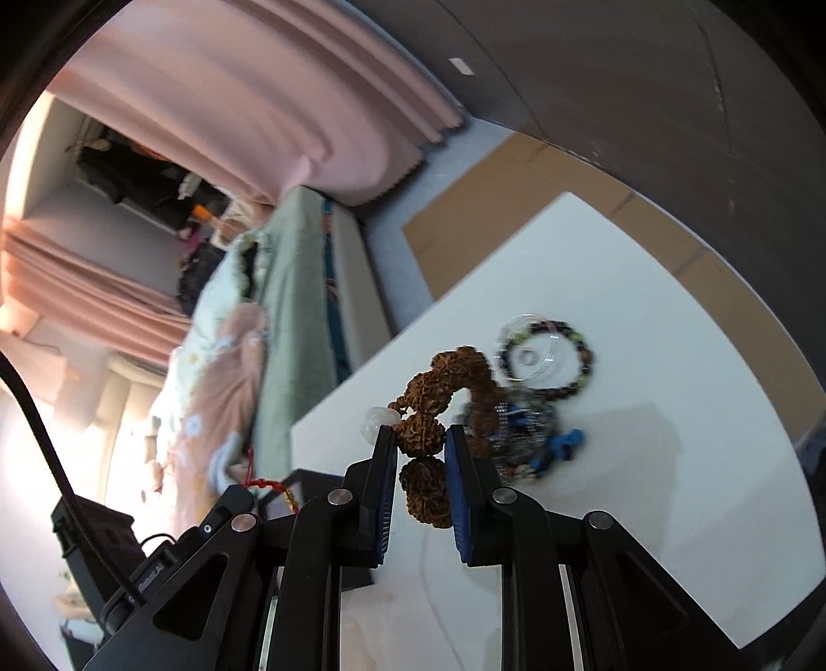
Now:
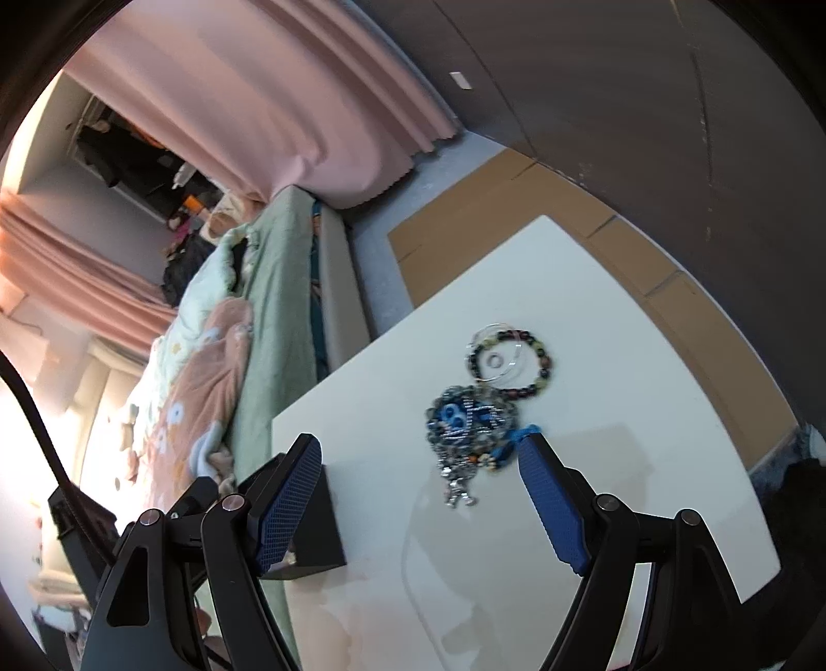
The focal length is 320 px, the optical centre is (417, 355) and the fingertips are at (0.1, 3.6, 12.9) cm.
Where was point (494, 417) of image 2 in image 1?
[532, 421]
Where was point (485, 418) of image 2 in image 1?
[520, 424]
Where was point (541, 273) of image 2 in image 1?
[572, 256]
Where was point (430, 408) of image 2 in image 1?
[459, 414]
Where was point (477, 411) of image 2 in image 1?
[511, 416]
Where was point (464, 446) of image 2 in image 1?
[499, 456]
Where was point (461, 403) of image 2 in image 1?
[492, 407]
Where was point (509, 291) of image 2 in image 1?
[538, 278]
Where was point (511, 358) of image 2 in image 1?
[547, 353]
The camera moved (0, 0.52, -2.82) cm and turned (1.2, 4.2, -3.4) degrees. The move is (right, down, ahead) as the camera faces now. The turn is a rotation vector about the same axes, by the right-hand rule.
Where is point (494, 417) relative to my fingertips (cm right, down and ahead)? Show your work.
Match in image 1: (532, 421)
Lens distortion: too large to triangulate
Estimated depth ≈ 21.8 cm
Right of the camera ≈ 5.4 cm
Down from the camera ≈ 4.4 cm
From the fingertips = (right, down, depth) - fingertips = (5.4, 4.4, 21.8) - (0.1, 3.6, 12.9) = (5.3, 0.8, 8.9) cm
Between the fingers? no
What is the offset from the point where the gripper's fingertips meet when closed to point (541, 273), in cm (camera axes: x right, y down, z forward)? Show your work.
Match in image 1: (572, 256)
Lens distortion: too large to triangulate
Estimated depth ≈ 24.9 cm
Right of the camera ≈ 10.4 cm
Down from the camera ≈ -6.9 cm
From the fingertips = (right, down, depth) - fingertips = (10.4, -6.9, 24.9) - (0.1, 3.6, 12.9) = (10.3, -10.5, 12.0) cm
Between the fingers? no
